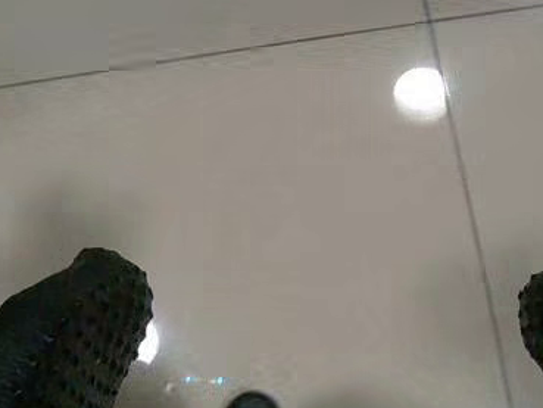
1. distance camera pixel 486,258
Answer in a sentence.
Pixel 486,258 appears at a camera distance of 64.8 cm.
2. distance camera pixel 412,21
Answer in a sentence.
Pixel 412,21 appears at a camera distance of 70.3 cm.
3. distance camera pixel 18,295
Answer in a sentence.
Pixel 18,295 appears at a camera distance of 8.0 cm.
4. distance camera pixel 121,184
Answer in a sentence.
Pixel 121,184 appears at a camera distance of 66.3 cm.
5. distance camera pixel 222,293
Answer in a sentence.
Pixel 222,293 appears at a camera distance of 64.1 cm.
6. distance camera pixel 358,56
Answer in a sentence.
Pixel 358,56 appears at a camera distance of 69.1 cm.
